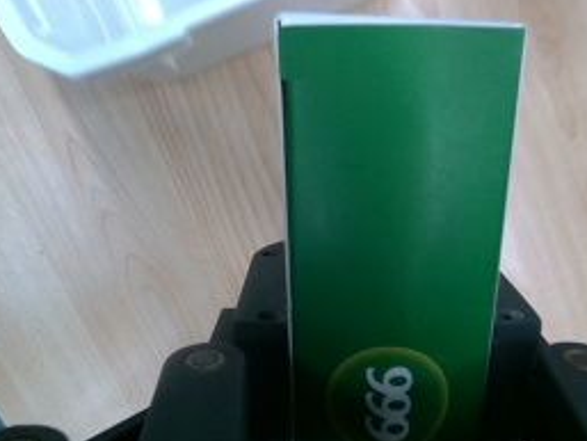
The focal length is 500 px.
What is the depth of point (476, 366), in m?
0.074
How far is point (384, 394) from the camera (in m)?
0.075
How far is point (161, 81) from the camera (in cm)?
28.1
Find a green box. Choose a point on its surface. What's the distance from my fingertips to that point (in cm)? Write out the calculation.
Where the fingertips would meet: at (365, 284), depth ≈ 11.2 cm
Green box: at (403, 85), depth ≈ 6.2 cm
Ahead = object depth - fingertip depth = 6.2 - 11.2 = -5.0 cm
Right of the fingertips ≈ 0.1 cm
Down from the fingertips ≈ -2.8 cm
Distance = √(ahead² + right² + down²) = √((-5.0)² + 0.1² + (-2.8)²) = 5.7 cm
